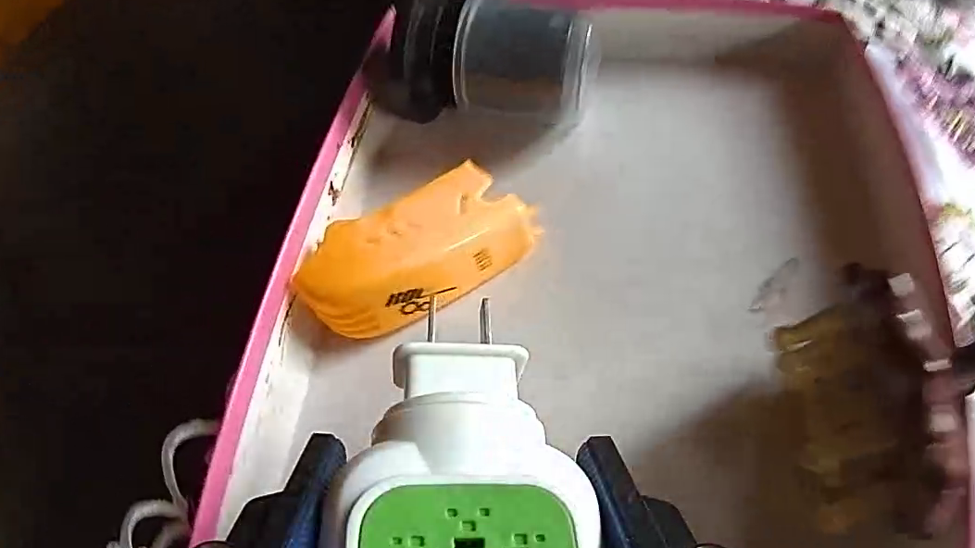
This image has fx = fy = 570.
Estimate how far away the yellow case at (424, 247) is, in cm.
16.4
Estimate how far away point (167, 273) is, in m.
0.219
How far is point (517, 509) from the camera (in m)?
0.088
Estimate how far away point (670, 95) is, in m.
0.195
